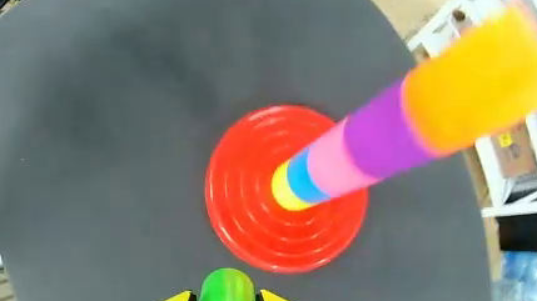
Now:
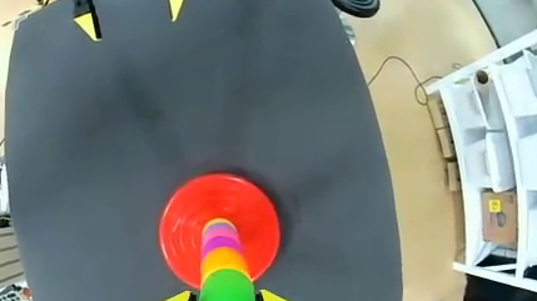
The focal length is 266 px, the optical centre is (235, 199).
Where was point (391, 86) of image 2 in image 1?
hidden
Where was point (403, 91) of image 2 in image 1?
hidden
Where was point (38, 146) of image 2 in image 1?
[20, 144]
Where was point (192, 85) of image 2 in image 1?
[205, 30]
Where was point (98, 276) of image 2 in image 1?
[127, 297]
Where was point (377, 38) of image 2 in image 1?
hidden
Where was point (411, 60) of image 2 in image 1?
hidden
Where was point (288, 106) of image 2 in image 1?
[319, 36]
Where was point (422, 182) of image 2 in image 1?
hidden
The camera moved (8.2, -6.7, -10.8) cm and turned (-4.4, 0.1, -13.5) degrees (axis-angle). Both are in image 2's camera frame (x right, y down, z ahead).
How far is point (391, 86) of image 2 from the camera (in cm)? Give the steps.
Same point in image 1: hidden, so can't triangulate
Depth: about 114.7 cm
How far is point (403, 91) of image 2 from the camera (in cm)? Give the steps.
Same point in image 1: hidden, so can't triangulate
Depth: about 115.1 cm
